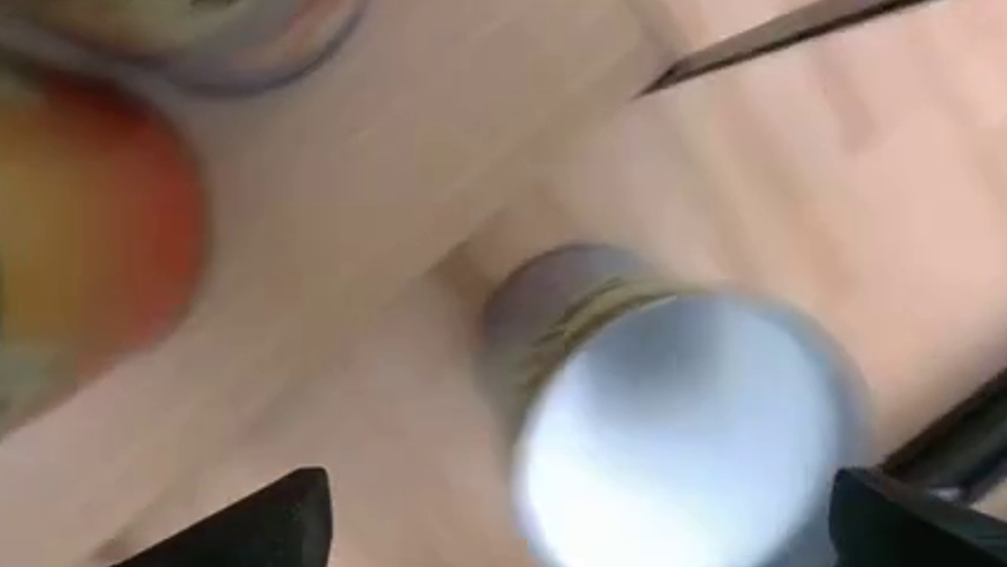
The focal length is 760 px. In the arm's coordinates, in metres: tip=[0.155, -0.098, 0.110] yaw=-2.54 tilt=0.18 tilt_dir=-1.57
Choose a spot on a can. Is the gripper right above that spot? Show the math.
Can: at (680, 467)
Going straight down, the gripper lands at: (567, 441)
Error right in the image ≈ 0.021 m
Error up in the image ≈ -0.006 m
Image right, in the arm's axes = (cos(yaw), sin(yaw)) = (cos(-2.54), sin(-2.54)) = (-0.824, -0.566)
Image up, in the arm's axes = (-sin(yaw), cos(yaw)) = (0.566, -0.824)
Move = error right · image right + error up · image up = 0.021 · (-0.824, -0.566) + (-0.006) · (0.566, -0.824) = (-0.021, -0.007) m
Target = tip + move = (0.155, -0.098) + (-0.021, -0.007) = (0.134, -0.105) m
Length of the move = √((-0.021)² + (-0.007)²) = 0.022 m
Lined up (within 0.02 m)? 0.022 ≥ 0.02, so no
